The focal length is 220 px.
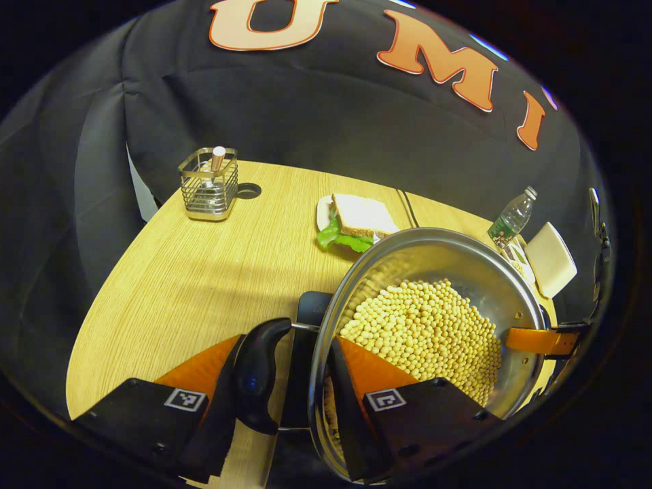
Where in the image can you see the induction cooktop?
(303, 360)

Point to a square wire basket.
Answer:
(208, 183)

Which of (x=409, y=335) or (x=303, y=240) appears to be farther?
(x=303, y=240)

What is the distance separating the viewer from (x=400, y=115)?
362mm

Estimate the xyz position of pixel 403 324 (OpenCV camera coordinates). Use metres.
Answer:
(0.080, 0.087, 0.189)

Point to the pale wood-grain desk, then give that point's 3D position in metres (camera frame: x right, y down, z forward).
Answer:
[203, 271], at (-0.142, 0.036, 0.221)

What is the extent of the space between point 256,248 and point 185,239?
10.1cm

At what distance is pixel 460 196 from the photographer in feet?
1.700

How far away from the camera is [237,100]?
0.357 m

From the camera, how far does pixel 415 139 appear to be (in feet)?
1.337

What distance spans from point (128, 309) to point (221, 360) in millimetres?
168

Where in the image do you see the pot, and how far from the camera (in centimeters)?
(435, 271), 22.9 centimeters

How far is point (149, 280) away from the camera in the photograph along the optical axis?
0.186 metres

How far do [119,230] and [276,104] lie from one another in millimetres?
591

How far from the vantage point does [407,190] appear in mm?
525

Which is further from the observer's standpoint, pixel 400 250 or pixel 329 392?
pixel 400 250

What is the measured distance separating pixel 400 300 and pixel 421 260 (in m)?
0.052

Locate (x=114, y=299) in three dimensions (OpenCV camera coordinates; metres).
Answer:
(-0.240, 0.075, 0.149)

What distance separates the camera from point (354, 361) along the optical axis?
0.105 meters

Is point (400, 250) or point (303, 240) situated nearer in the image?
point (400, 250)

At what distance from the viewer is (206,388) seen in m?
0.065
